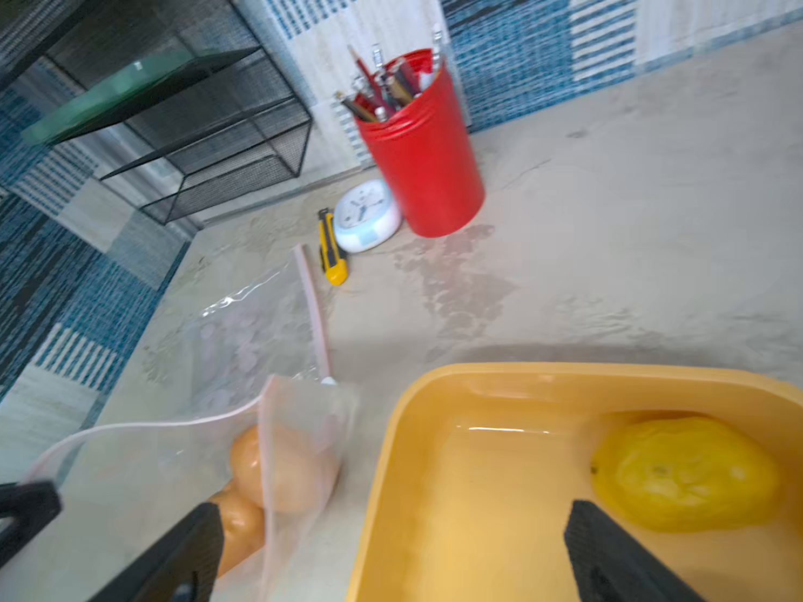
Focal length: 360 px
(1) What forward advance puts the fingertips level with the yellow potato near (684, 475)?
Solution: Looks like 3.3 in.
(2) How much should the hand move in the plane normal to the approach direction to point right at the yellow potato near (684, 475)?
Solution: The gripper should go 6.3 in right and 2.9 in down.
